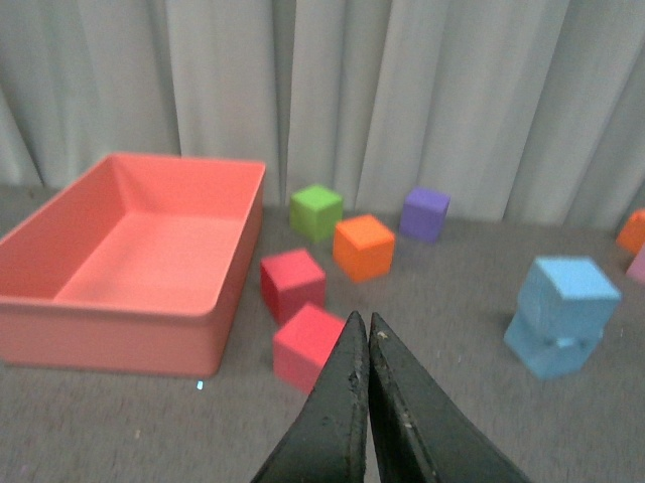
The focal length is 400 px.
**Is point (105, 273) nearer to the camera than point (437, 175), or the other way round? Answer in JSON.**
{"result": "point (105, 273)"}

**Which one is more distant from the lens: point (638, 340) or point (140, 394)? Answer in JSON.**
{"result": "point (638, 340)"}

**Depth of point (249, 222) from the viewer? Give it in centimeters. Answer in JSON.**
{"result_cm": 50.9}

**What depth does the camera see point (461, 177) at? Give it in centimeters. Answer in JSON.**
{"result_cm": 68.2}

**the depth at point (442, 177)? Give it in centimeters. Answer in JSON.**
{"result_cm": 68.9}

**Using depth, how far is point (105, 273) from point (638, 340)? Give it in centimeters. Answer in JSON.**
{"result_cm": 68.8}

